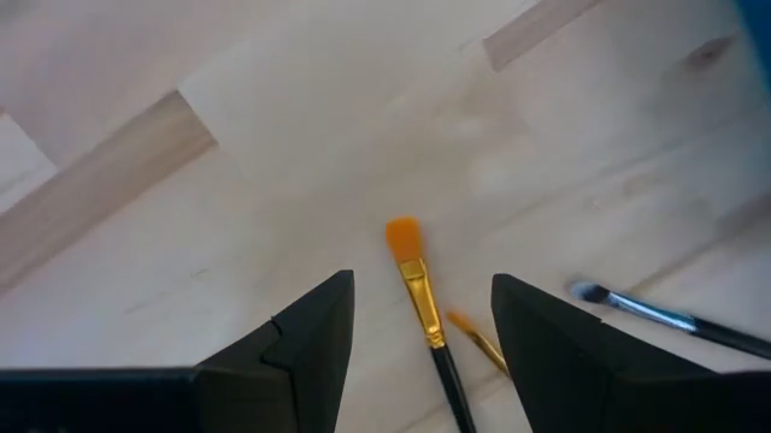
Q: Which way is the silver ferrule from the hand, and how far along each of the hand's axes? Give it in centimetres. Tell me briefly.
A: 10.7cm to the right, 3.8cm down and 4.0cm forward, gripper frame.
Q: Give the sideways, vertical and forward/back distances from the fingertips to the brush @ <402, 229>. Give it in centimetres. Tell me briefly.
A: I'd say 0.5cm to the left, 0.2cm up and 4.1cm forward.
